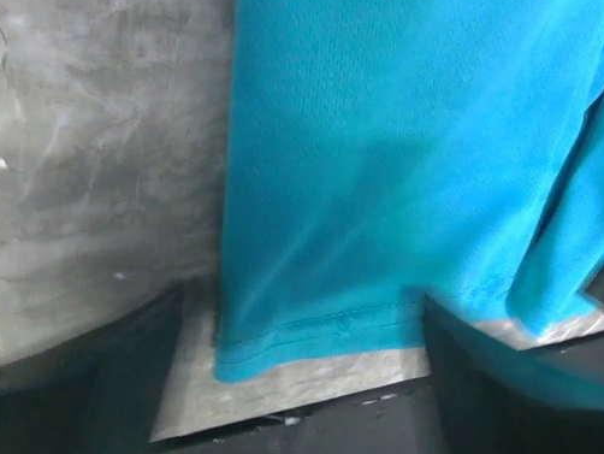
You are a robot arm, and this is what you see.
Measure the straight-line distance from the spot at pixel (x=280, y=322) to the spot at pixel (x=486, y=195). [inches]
3

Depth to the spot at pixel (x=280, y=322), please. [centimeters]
17

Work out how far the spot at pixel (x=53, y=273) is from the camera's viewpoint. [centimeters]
13

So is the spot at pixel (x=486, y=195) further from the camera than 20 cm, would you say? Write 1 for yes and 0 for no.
0

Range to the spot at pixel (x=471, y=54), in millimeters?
137

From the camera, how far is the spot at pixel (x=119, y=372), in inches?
4

